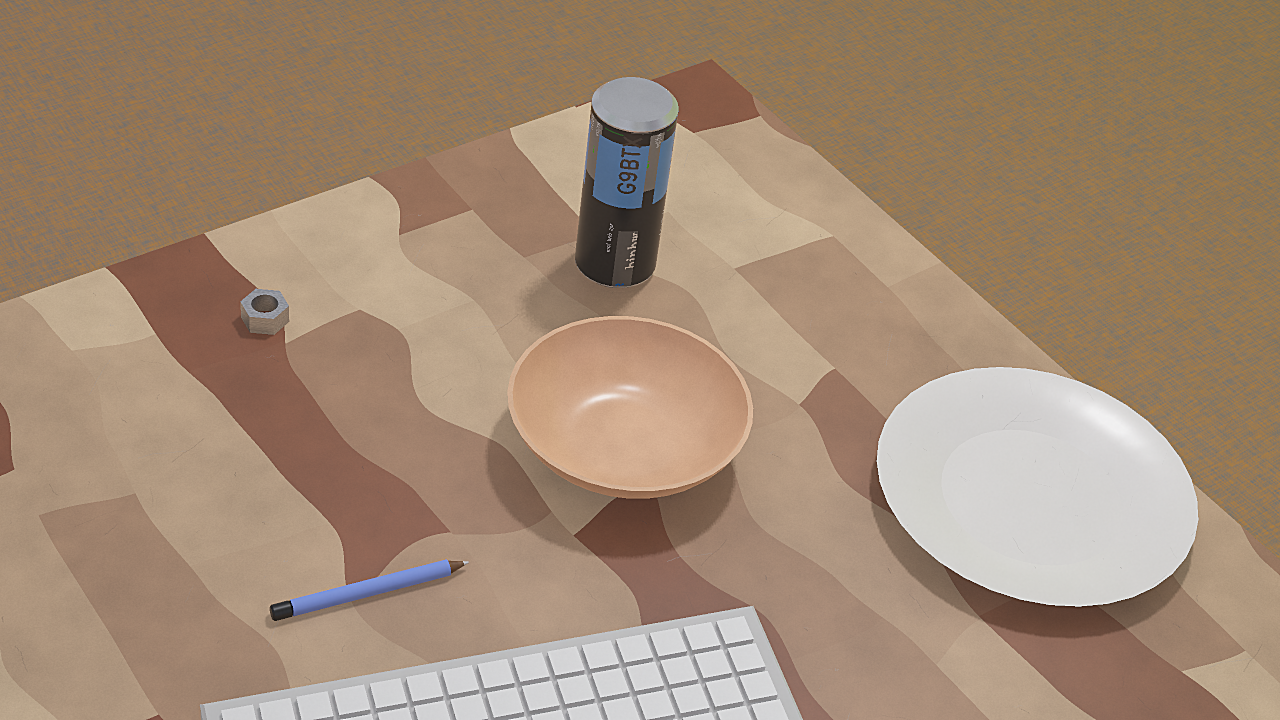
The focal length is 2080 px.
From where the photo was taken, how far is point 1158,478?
1.245m

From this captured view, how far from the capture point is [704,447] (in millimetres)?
1230

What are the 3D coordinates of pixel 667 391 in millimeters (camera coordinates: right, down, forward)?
(17, 19, 1261)

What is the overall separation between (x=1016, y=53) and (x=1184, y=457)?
840mm

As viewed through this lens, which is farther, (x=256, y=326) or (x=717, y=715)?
(x=256, y=326)

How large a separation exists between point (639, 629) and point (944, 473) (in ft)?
0.764

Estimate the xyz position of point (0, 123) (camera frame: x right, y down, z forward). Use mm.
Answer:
(-855, -316, 2781)

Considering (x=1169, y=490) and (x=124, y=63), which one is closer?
(x=1169, y=490)

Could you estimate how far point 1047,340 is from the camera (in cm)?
268.5

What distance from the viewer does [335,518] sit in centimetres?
117.2

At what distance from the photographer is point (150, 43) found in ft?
9.657

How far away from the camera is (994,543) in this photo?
120.5cm

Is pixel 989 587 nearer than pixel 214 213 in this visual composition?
Yes

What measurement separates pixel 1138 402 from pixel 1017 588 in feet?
4.959

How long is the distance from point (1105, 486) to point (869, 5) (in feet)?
6.736

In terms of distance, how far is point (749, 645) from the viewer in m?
1.116

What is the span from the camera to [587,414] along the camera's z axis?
124.7 centimetres
